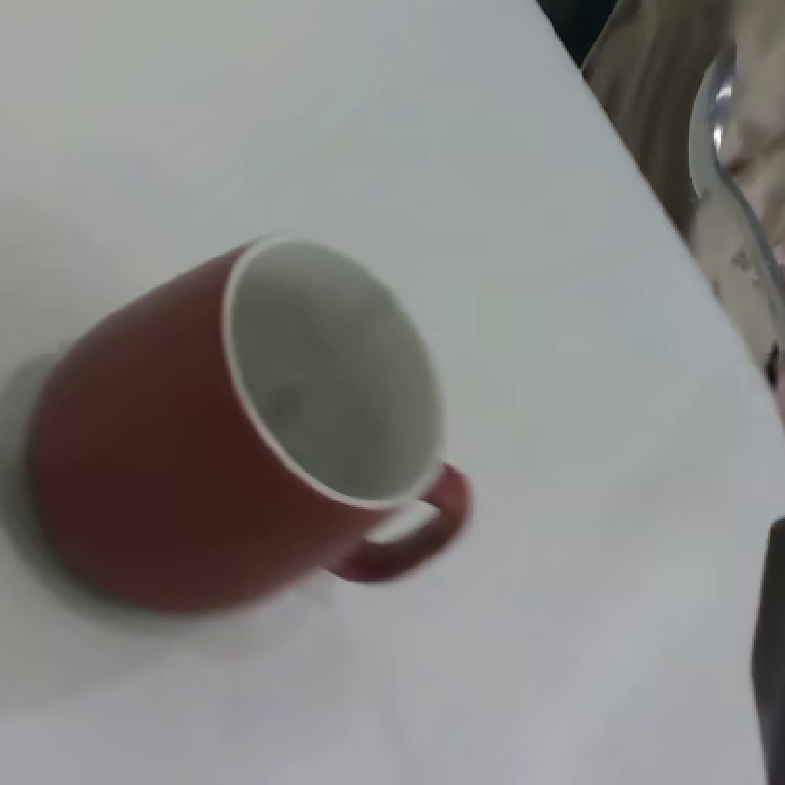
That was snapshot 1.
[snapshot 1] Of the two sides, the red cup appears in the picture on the left.
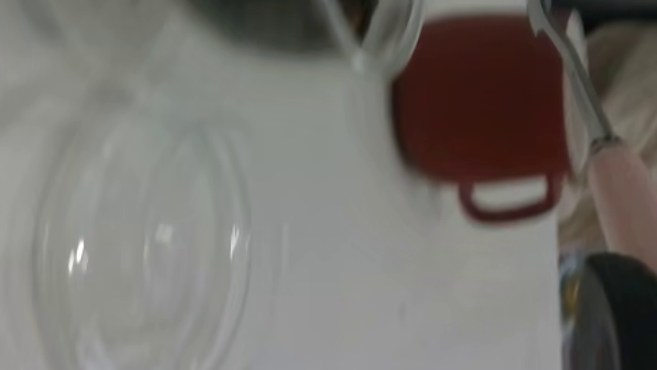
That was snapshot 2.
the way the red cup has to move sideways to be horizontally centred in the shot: left.
